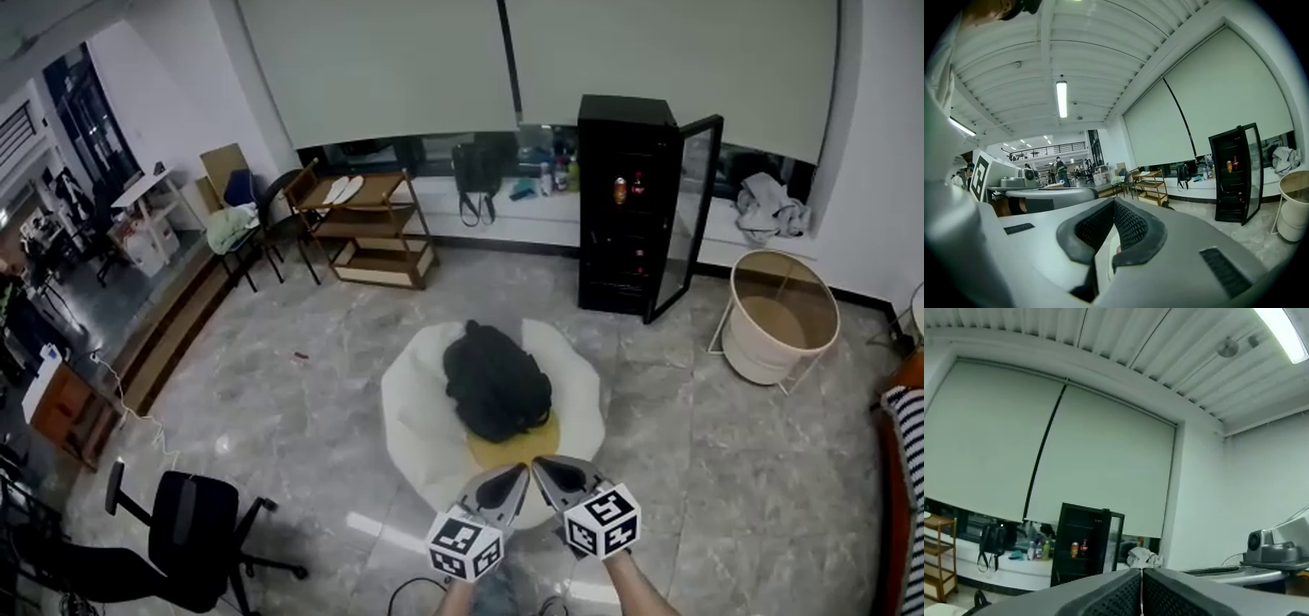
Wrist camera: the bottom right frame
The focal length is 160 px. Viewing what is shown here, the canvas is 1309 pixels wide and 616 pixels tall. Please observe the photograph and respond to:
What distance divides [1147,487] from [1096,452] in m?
0.800

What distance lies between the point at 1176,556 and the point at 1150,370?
8.175 feet

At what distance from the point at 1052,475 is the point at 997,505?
0.680 metres

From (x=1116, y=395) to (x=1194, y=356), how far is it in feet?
3.639

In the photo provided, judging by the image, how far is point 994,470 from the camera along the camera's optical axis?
1.574 meters

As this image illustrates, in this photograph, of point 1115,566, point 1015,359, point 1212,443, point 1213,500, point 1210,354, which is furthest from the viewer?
point 1212,443

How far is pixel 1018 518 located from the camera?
60.55 inches

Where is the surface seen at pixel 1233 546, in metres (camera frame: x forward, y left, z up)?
(1.776, -1.712, -1.209)

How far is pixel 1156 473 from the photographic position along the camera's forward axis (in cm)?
217.7

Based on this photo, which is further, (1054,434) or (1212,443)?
(1212,443)

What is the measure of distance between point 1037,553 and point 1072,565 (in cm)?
48.4

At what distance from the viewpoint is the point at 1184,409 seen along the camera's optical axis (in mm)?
2278

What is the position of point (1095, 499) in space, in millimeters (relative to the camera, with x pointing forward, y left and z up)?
(1837, 252, -426)

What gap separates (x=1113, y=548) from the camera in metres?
1.410

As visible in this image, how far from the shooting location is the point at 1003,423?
67.43 inches

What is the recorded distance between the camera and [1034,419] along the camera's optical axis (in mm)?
1838

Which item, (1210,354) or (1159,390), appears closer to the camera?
(1210,354)

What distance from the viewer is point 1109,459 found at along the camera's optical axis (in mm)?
2005

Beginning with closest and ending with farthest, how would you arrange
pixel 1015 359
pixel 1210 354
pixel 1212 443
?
pixel 1210 354, pixel 1015 359, pixel 1212 443

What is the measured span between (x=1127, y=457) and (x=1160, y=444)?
579 mm

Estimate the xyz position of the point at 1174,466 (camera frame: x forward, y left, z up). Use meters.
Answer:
(2.243, -0.830, -0.048)

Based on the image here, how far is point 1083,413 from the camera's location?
80.61 inches

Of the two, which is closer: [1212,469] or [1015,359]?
[1015,359]
